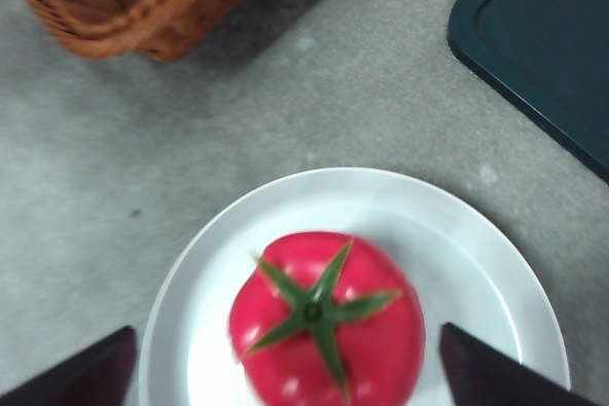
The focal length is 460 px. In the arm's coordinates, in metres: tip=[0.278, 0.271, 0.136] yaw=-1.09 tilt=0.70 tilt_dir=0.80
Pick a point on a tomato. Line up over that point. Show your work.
Tomato: at (326, 331)
Where the gripper would land: (317, 345)
Gap right in the image ≈ 0.003 m
Gap up in the image ≈ 0.004 m
Image right, in the arm's axes = (cos(yaw), sin(yaw)) = (cos(-1.09), sin(-1.09)) = (0.462, -0.887)
Image up, in the arm's axes = (-sin(yaw), cos(yaw)) = (0.887, 0.462)
Move = gap right × image right + gap up × image up = 0.003 × (0.462, -0.887) + 0.004 × (0.887, 0.462) = (0.005, -0.001) m
Target = tip + move = (0.278, 0.271) + (0.005, -0.001) = (0.283, 0.270) m
Length of the move = √(0.005² + (-0.001)²) = 0.005 m
Lined up before moving (within 0.02 m)? 0.005 < 0.02, so yes
